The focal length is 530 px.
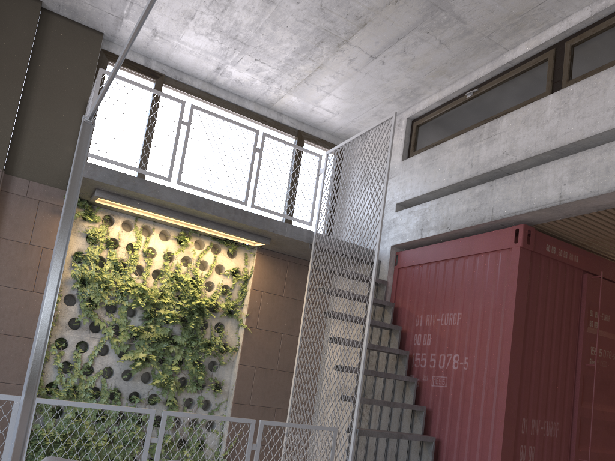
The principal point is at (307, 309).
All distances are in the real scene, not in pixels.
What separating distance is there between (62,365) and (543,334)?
5.16m

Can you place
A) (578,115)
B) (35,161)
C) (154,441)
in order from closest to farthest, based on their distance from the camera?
(154,441) < (578,115) < (35,161)

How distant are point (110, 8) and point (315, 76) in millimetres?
2406

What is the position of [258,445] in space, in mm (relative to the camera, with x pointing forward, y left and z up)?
(4713, 438, -1217)

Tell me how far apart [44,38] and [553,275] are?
6.11m

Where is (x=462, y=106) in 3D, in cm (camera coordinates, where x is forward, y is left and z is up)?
(617, -182, 238)

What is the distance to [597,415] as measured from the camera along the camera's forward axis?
5519 mm

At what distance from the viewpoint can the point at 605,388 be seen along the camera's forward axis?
566 centimetres

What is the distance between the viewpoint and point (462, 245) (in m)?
5.73

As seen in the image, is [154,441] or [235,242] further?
[235,242]

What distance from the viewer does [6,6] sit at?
5646mm

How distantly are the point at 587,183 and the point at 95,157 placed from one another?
460cm

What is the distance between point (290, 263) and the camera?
728 centimetres

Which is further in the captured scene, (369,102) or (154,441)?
(369,102)

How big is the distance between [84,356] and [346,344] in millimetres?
3073

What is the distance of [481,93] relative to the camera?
5.93m

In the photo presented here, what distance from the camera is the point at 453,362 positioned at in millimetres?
5542

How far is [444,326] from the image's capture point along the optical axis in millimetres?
5750

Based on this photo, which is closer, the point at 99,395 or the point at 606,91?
the point at 606,91

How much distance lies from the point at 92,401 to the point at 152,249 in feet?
6.47

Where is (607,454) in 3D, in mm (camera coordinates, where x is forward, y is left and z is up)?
(5569, -3172, -1533)

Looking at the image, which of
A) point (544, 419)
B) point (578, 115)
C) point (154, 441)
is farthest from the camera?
point (544, 419)

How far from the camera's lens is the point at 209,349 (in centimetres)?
666
